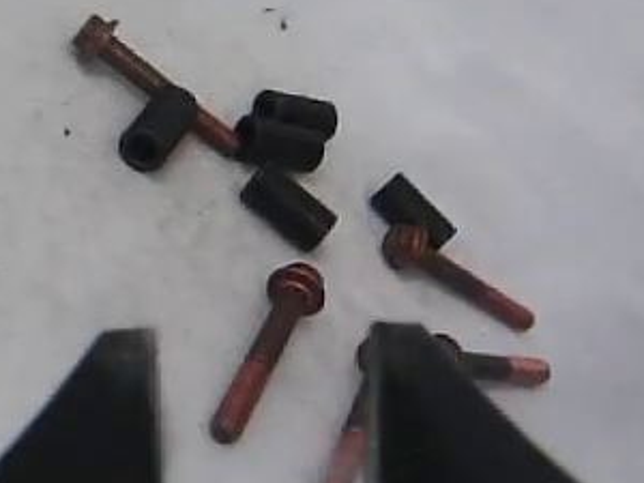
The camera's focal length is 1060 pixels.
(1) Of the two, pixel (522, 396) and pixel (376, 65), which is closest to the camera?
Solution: pixel (522, 396)
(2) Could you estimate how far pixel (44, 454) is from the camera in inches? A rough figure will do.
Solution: approximately 4 inches
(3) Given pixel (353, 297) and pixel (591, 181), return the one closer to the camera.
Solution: pixel (353, 297)
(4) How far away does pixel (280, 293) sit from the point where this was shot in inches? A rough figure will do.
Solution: approximately 13 inches
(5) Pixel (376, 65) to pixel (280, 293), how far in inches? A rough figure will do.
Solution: approximately 7 inches
